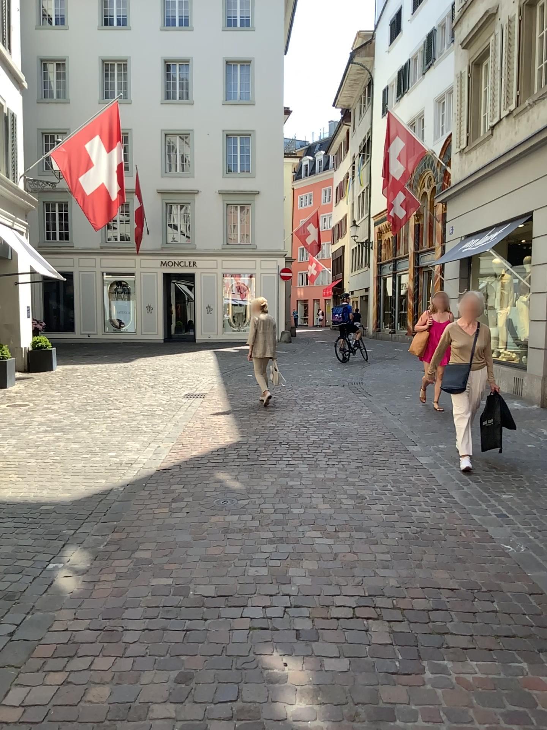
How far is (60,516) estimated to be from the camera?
4367 millimetres

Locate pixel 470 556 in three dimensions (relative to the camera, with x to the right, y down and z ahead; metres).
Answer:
(1.20, 1.19, 3.73)

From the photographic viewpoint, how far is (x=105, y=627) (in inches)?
114

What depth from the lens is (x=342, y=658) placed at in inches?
103

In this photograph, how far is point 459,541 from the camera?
393 centimetres

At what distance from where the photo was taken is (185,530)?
13.3 feet

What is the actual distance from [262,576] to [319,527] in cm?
80

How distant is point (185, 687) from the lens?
2428 millimetres

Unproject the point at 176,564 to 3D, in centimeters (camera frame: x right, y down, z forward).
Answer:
(-57, 117, 354)

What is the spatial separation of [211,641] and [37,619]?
91 centimetres

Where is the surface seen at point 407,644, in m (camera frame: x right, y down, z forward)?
(0.60, 1.27, 2.73)

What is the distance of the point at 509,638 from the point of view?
9.23 feet

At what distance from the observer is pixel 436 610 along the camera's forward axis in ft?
10.0

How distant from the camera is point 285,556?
11.9 ft
